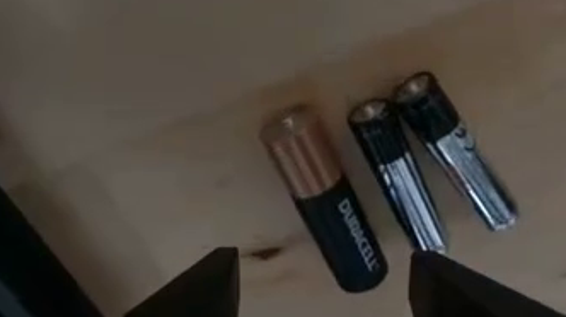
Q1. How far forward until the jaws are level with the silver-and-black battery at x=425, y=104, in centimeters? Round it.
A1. Around 2 cm forward.

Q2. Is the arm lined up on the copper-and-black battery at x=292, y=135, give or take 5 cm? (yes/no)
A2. yes

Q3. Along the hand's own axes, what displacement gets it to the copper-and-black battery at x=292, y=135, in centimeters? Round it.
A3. Go 1 cm left, 2 cm up and 2 cm forward.

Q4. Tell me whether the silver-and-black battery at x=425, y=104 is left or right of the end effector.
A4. Right.

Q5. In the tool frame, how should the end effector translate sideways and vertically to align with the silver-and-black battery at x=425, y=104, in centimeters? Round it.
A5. The alignment correction needed for the silver-and-black battery at x=425, y=104 in the gripper's frame is 2 cm right and 3 cm up.

